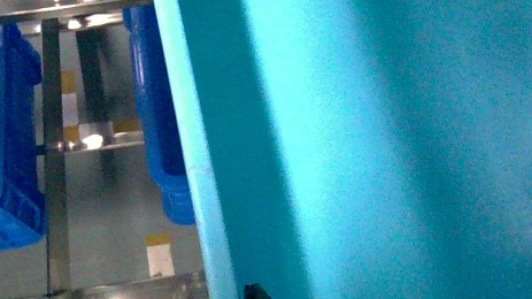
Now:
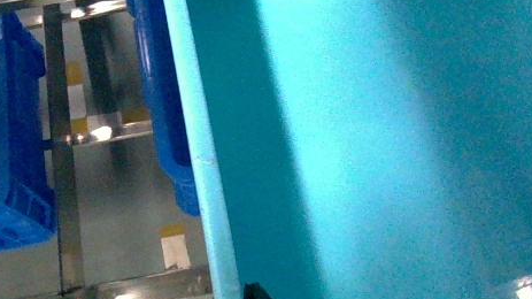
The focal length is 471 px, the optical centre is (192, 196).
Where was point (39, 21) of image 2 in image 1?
[37, 30]
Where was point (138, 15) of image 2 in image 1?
[134, 30]
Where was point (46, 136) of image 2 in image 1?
[39, 141]
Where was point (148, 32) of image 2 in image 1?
[143, 46]
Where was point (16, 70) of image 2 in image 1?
[14, 77]
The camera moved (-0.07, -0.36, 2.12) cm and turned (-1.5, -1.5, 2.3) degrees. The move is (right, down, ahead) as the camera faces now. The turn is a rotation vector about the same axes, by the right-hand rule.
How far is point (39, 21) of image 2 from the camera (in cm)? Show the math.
In image 1: (37, 30)
Lens distortion: small
Without the rotation = (37, 30) rotated by (1.5, 1.5, -2.3) degrees = (42, 24)
Disparity in x = 42 - 39 = 3 px, too small to triangulate
Depth ≈ 68.0 cm
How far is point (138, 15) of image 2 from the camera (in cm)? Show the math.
In image 1: (134, 30)
Lens distortion: small
Without the rotation = (134, 30) rotated by (1.5, 1.5, -2.3) degrees = (139, 19)
Disparity in y = 19 - 15 = 4 px, too small to triangulate
Depth ≈ 50.1 cm
